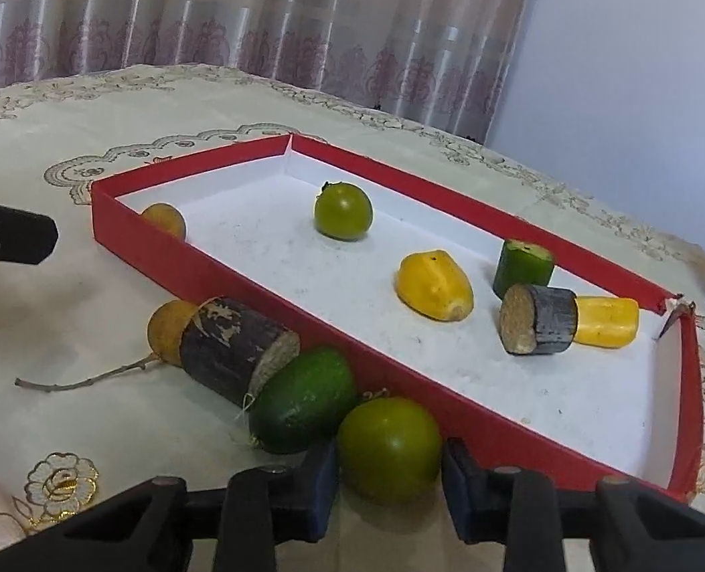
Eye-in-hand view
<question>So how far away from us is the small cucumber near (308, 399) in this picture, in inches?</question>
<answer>Roughly 6.4 inches.</answer>
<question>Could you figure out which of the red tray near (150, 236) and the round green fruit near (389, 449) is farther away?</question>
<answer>The red tray.</answer>
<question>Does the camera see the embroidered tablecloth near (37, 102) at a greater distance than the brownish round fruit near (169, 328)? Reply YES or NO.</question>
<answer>YES.</answer>
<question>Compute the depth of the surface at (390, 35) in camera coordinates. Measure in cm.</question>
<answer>Roughly 112.4 centimeters.</answer>
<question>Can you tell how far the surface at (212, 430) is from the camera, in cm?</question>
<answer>Roughly 17.0 centimeters.</answer>
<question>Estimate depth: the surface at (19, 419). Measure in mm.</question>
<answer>Roughly 147 millimeters.</answer>
